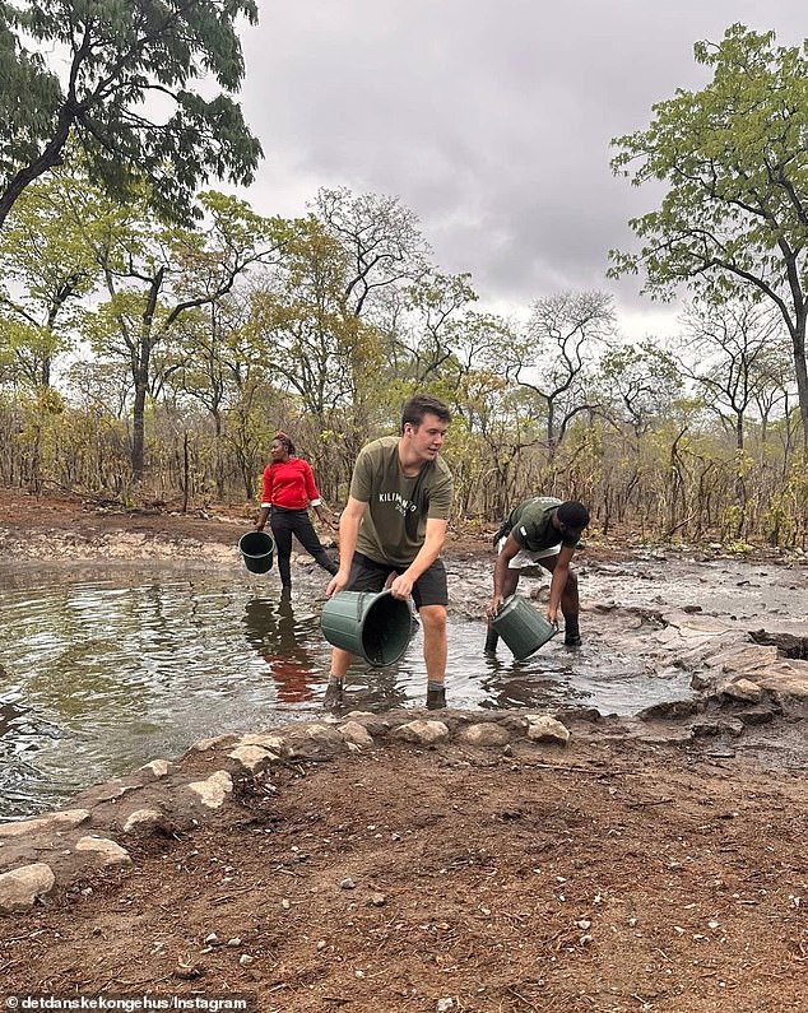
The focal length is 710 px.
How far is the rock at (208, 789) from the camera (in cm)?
277.1
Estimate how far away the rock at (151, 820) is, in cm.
252.7
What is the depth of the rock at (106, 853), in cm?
235.2
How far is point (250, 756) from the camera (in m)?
3.05
